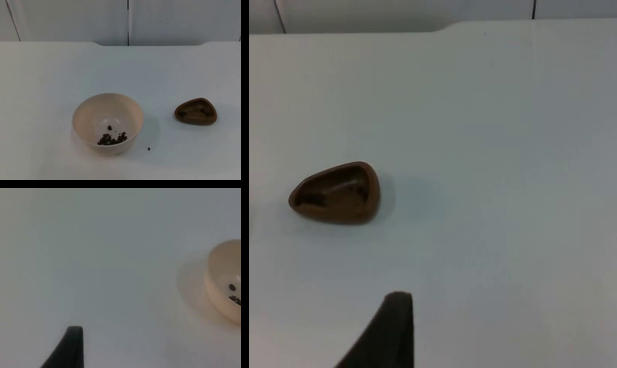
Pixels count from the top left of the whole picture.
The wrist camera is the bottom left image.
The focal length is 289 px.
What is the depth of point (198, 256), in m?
0.531
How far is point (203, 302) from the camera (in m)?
0.465
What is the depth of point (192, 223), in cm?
59.1
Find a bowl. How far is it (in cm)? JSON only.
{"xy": [225, 286], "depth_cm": 48.1}
